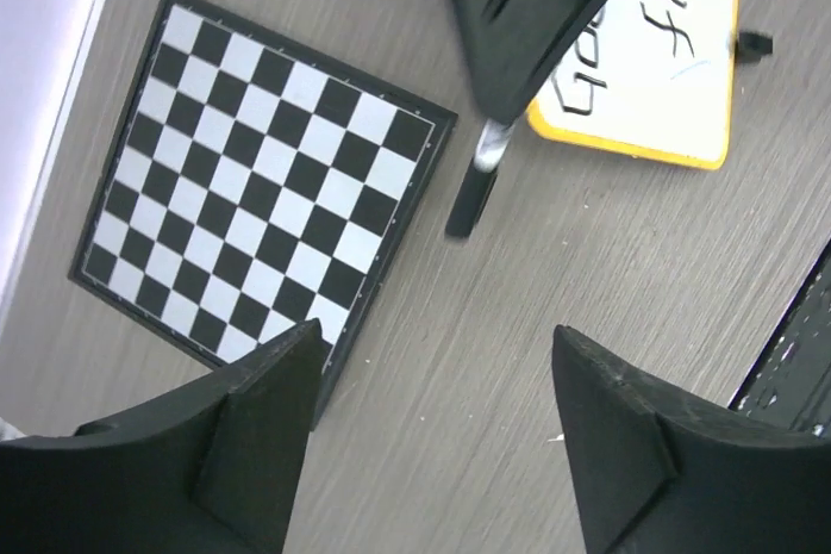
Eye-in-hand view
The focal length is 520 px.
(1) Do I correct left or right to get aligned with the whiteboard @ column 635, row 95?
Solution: Right
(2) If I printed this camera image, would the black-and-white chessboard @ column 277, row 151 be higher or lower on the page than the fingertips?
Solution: Higher
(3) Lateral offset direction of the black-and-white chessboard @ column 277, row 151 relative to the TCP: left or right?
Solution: Left
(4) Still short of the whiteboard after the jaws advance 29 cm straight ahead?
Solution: No
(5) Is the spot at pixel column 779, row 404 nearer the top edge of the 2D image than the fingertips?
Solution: No
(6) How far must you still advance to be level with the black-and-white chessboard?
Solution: 30.2 cm
